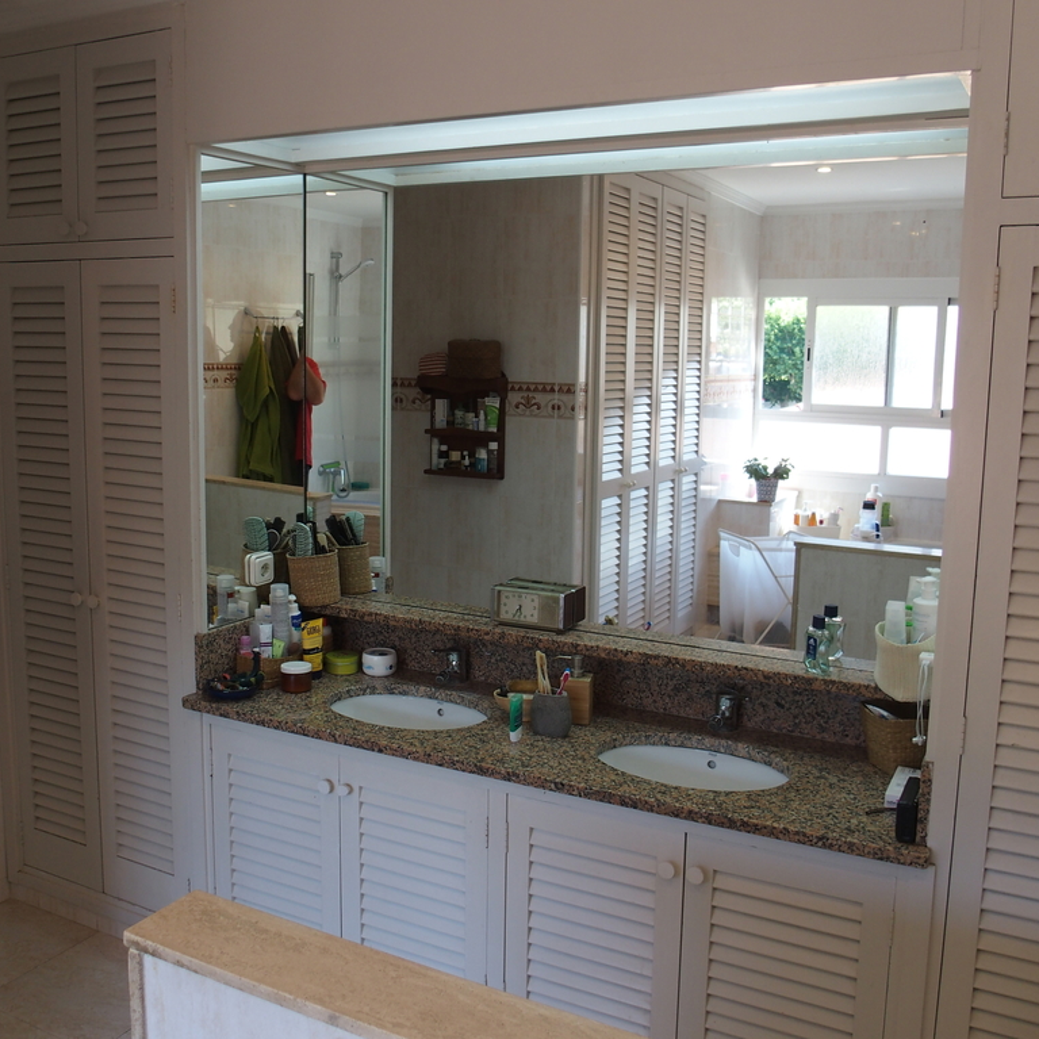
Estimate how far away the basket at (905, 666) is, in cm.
242.2
